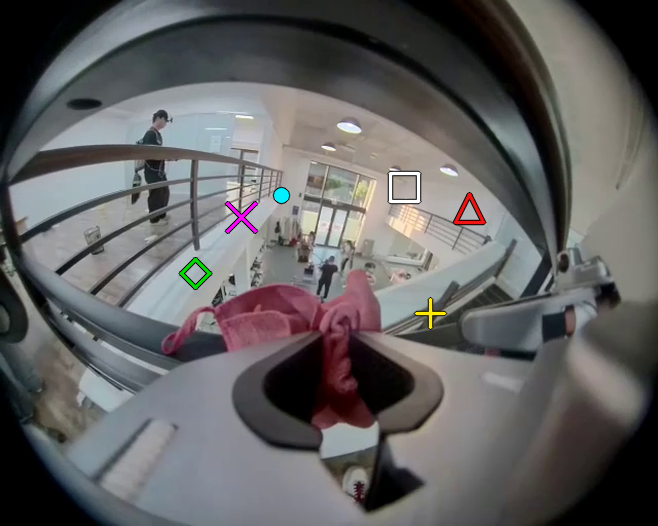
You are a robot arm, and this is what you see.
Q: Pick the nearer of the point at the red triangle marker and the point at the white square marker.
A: The point at the red triangle marker, it seems.
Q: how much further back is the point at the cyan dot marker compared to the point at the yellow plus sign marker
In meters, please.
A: The point at the cyan dot marker sits 2.71 metres further back.
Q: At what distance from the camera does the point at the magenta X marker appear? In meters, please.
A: Depth: 2.17 metres.
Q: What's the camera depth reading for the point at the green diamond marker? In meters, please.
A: Somewhere near 0.91 metres.
